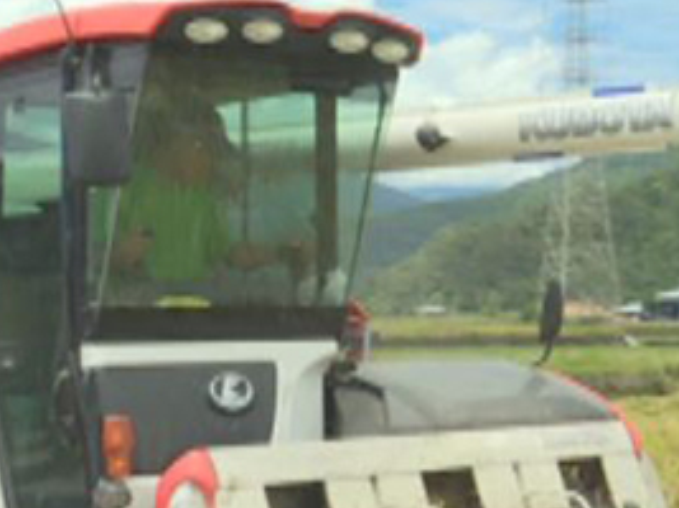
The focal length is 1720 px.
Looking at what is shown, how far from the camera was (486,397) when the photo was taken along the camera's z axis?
642cm

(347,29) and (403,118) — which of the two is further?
(403,118)

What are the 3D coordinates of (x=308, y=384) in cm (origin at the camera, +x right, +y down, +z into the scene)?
(-11, 49, 650)

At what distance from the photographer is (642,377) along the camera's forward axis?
3329cm

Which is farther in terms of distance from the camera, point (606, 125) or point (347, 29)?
point (606, 125)

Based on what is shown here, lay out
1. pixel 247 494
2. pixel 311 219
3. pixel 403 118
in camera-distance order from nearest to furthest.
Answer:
1. pixel 247 494
2. pixel 311 219
3. pixel 403 118

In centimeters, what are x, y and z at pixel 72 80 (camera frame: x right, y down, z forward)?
(-93, -60, 628)

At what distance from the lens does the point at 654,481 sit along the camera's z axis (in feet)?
21.4

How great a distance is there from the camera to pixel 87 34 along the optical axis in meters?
6.20

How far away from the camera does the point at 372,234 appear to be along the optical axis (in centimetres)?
693

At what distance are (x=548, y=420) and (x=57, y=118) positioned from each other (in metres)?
2.10

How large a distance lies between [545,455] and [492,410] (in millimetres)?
279

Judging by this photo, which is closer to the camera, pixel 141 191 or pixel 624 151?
pixel 141 191

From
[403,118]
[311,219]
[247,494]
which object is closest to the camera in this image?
[247,494]

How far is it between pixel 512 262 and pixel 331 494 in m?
69.6

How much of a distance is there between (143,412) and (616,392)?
26.9m

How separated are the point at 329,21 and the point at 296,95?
33 centimetres

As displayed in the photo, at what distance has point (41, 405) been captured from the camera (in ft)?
21.0

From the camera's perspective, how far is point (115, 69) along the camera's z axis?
20.3 ft

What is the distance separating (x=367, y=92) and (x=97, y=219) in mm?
1188

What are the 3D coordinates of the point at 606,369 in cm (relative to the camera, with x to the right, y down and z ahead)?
(548, 237, 3520)

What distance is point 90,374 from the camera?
6.10 m

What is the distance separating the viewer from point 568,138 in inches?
305
